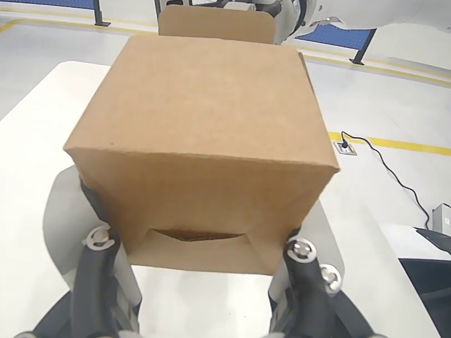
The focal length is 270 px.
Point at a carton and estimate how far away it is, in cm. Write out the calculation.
Pixel: (201, 129)
Opposite edges: (64, 145), (338, 163)
Size in pixels = √((338 − 64)² + (163 − 145)²) = 275 px
True size ≈ 8.1 cm
Depth = focal length × true size ÷ size in pixels = 270 × 8.1 ÷ 275 = 8.0 cm
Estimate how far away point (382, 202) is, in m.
1.360
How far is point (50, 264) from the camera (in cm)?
26.3
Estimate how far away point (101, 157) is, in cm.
7.9
